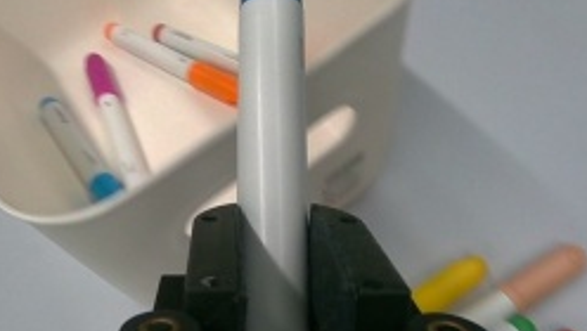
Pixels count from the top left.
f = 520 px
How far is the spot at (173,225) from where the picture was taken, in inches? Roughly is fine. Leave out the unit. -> 7
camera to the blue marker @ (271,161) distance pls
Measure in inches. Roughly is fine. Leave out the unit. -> 4
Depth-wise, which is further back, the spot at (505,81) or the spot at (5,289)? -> spot at (505,81)
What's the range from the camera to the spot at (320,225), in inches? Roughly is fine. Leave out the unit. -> 4
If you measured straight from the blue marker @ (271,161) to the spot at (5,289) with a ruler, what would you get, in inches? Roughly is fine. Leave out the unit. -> 11
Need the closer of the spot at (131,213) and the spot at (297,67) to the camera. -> spot at (297,67)
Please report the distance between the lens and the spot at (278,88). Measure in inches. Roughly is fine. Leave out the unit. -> 5
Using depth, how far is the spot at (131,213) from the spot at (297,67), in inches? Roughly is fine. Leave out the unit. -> 3
